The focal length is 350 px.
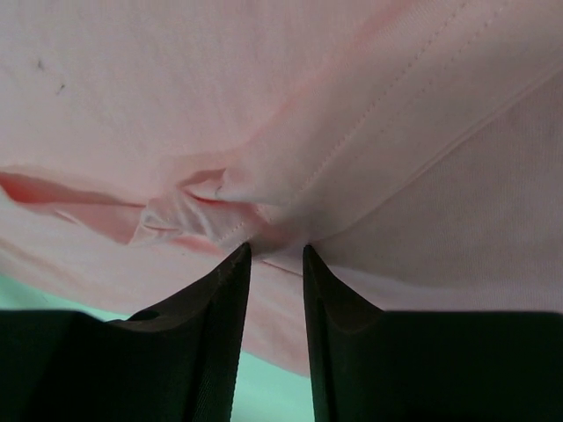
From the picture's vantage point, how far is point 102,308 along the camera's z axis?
0.298m

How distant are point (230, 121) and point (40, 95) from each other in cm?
11.0

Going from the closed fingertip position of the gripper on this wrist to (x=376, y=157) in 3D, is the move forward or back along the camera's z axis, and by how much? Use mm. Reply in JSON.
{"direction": "back", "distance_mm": 37}

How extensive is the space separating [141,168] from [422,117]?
129mm

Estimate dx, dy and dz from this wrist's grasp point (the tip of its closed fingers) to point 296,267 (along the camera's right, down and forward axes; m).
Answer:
(0.009, 0.008, 0.008)

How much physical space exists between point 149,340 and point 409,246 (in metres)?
0.103

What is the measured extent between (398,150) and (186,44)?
3.15 inches

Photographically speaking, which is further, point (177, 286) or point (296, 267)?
point (177, 286)

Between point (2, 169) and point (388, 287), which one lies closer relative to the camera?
point (388, 287)

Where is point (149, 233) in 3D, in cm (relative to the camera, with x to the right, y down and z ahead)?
(-7.3, 1.3, 17.9)

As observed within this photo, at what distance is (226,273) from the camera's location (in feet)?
0.357

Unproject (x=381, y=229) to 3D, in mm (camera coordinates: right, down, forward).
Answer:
(34, 8, 128)

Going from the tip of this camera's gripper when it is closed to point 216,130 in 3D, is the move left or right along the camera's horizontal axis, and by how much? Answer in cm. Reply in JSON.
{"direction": "left", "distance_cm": 2.2}

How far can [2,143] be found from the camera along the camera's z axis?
0.210m

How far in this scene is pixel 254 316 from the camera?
0.651ft

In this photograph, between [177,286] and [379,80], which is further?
[177,286]

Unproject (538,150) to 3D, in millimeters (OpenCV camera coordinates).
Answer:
(67, -15, 91)

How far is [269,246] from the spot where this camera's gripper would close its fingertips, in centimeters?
0.5

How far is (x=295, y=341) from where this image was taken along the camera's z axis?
0.195 meters

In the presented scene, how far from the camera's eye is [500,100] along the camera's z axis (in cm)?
8.9

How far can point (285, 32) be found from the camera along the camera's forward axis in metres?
0.102

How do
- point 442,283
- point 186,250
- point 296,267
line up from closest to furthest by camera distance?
1. point 442,283
2. point 296,267
3. point 186,250

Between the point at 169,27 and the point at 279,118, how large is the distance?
0.049 metres

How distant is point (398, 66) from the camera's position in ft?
0.309

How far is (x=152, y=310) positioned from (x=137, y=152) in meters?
0.103

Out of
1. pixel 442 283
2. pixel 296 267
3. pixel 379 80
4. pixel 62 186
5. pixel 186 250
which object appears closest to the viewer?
pixel 379 80

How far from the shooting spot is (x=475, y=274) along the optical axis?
12.2 centimetres
